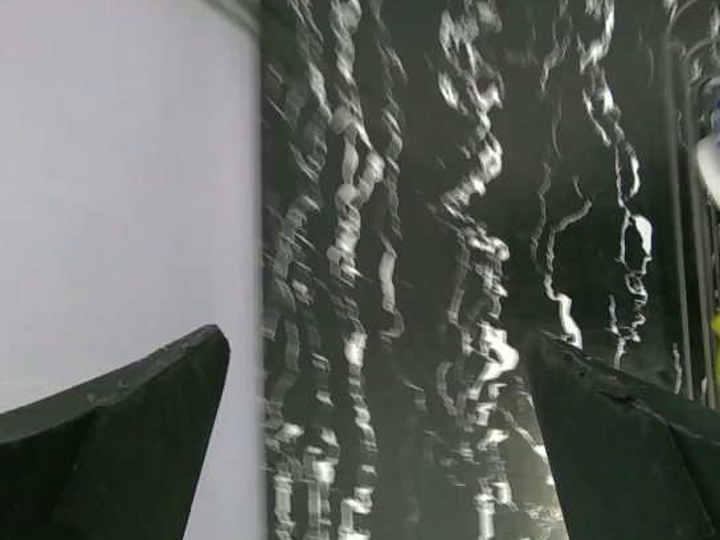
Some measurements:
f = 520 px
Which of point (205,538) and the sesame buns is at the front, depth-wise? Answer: No sesame buns in view, so I can't say.
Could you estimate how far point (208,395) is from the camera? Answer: That's 5.3 inches.
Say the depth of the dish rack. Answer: 12.9 inches, roughly.
